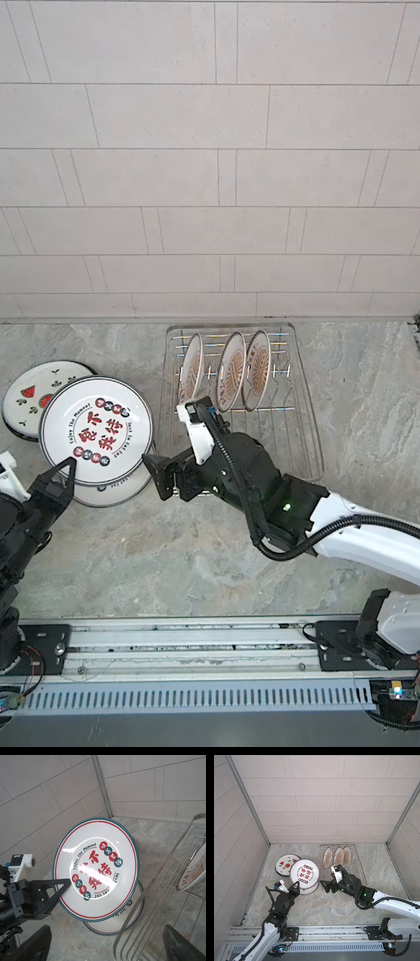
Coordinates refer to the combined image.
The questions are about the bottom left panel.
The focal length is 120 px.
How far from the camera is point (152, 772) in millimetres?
504

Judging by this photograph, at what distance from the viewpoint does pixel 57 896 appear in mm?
246

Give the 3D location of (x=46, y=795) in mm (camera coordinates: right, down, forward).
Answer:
(-259, -266, 551)

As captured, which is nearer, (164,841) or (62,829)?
(164,841)

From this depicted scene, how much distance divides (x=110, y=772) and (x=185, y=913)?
0.68 m

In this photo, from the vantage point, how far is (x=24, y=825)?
0.52m

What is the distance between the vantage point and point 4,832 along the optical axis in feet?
1.58

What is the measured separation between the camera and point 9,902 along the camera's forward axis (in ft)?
0.71

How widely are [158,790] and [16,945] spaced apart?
0.77 metres

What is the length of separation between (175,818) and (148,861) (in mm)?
280

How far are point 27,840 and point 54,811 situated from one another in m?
0.18

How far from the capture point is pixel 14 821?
1.621 ft

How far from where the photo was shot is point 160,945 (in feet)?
0.79

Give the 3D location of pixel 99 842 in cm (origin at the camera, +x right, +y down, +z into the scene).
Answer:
(-0.7, -3.2, 25.8)

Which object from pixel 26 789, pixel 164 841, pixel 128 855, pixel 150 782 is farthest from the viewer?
pixel 150 782

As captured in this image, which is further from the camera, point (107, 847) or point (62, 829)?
point (62, 829)

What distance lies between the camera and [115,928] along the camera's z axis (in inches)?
11.44
